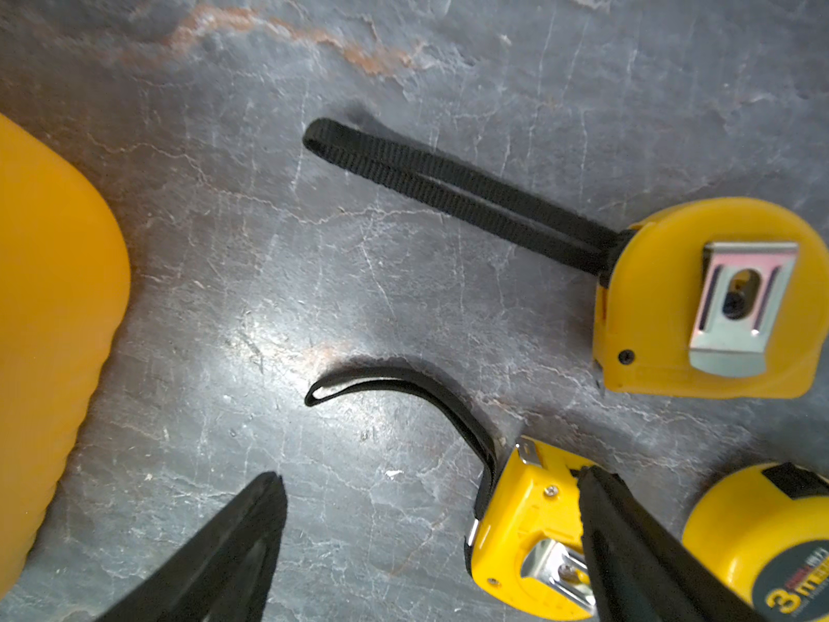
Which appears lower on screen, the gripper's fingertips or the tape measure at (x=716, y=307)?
the gripper's fingertips
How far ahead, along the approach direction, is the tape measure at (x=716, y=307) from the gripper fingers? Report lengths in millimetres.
23 millimetres
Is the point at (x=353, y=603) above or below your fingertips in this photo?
below
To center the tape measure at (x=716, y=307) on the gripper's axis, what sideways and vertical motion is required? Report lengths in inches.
right: 3 inches; up: 2 inches
